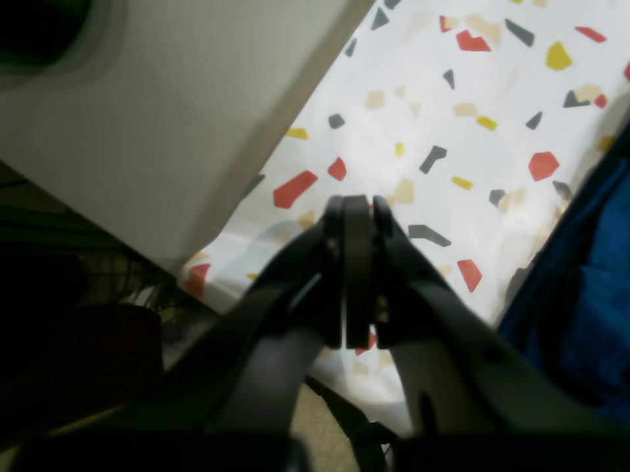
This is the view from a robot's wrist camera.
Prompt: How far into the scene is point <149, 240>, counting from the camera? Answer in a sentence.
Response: Measured from the camera, point <149, 240> is 7.1in away.

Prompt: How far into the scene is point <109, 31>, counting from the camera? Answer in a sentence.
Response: Measured from the camera, point <109, 31> is 7.6in away.

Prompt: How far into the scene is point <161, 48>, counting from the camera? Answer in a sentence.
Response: Measured from the camera, point <161, 48> is 7.4in away.

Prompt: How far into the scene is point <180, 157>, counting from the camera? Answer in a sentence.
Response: Measured from the camera, point <180, 157> is 7.2in away.

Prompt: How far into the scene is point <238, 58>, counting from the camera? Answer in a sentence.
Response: Measured from the camera, point <238, 58> is 7.2in away.

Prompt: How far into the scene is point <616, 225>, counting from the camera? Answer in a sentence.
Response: Measured from the camera, point <616, 225> is 5.6in away.

